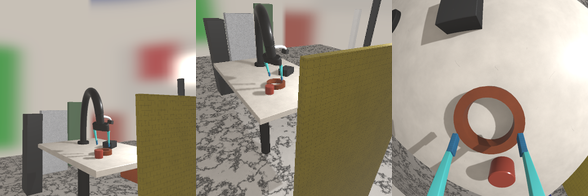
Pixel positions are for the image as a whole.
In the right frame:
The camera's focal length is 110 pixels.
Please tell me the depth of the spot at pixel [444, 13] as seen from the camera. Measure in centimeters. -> The camera is 12.3 cm from the spot at pixel [444, 13].
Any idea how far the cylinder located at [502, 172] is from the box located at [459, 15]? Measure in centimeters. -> About 23.8 cm, straight-line.
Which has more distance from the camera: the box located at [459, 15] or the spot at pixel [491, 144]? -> It's the spot at pixel [491, 144].
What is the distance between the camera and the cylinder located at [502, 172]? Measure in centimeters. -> 14.2 cm from the camera.
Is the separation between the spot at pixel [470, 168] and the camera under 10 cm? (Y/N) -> N
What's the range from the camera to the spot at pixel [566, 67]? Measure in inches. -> It's roughly 5.9 in from the lens.
